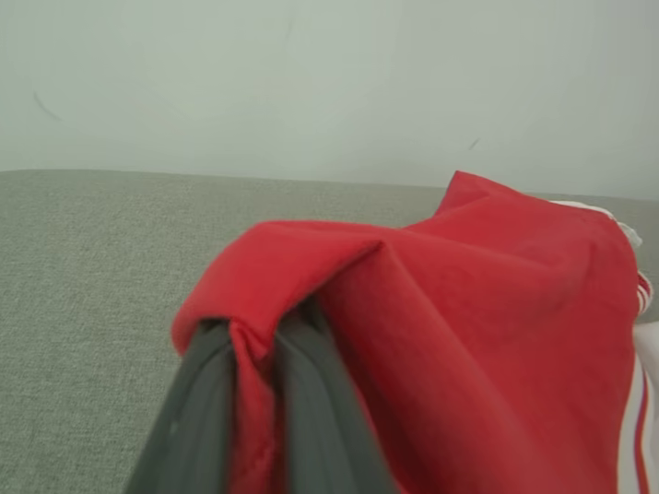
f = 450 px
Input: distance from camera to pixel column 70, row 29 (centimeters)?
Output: It's 44.5 centimeters away.
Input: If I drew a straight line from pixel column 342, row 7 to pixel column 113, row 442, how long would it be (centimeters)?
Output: That's roughly 47.3 centimeters.
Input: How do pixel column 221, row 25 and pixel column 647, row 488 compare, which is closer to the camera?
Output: The closer one is pixel column 647, row 488.
